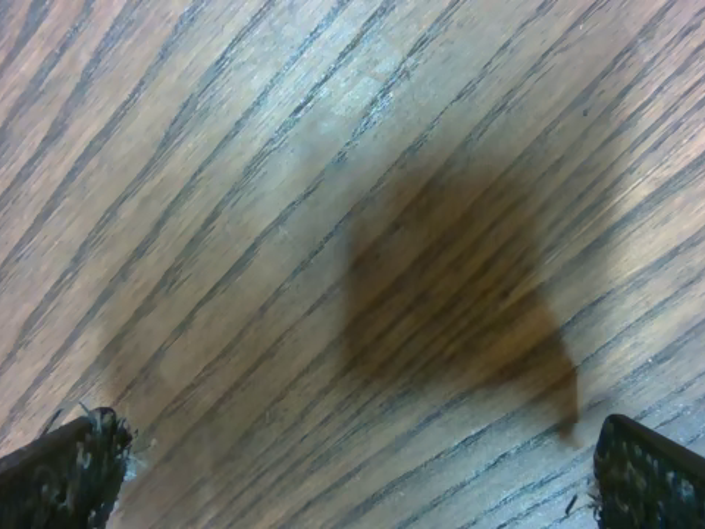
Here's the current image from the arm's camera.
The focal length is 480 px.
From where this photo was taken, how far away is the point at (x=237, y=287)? 10.7 cm
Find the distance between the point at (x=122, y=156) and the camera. 10.4 cm
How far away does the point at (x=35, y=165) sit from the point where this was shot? 10.6 cm
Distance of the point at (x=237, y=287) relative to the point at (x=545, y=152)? 7.1 cm
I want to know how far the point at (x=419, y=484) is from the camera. 11.1 cm
